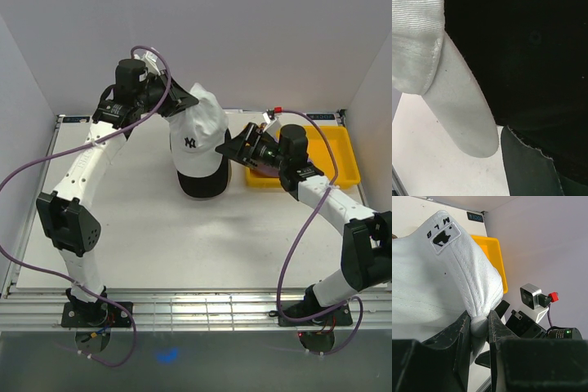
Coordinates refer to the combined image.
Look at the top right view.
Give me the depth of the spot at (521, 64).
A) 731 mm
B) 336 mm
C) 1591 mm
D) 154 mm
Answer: D
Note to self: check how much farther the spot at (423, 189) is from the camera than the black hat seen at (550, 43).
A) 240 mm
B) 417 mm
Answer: B
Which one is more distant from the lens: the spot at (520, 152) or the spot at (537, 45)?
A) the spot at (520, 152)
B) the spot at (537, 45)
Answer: B
